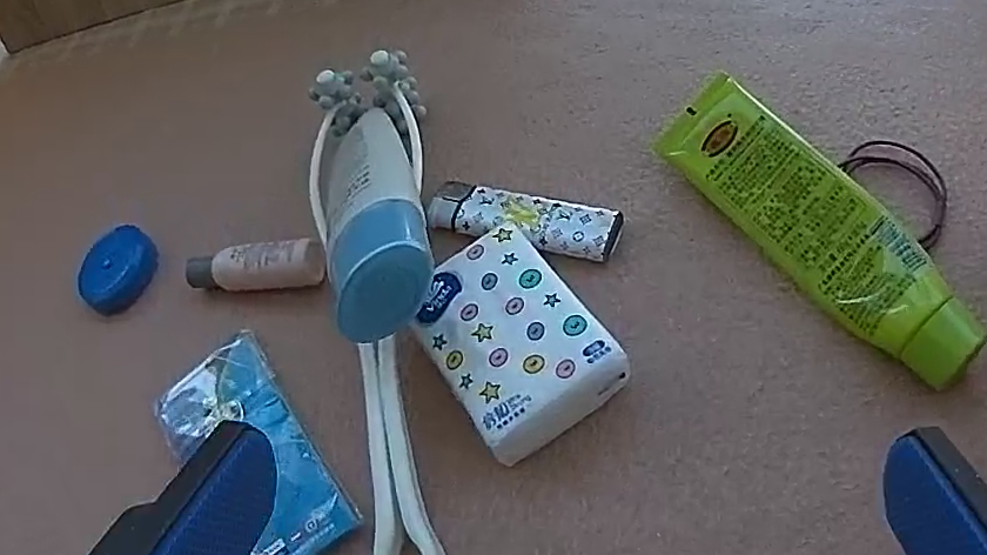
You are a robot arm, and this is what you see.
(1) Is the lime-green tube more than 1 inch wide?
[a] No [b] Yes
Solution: b
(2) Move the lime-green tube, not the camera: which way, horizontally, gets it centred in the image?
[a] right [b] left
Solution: b
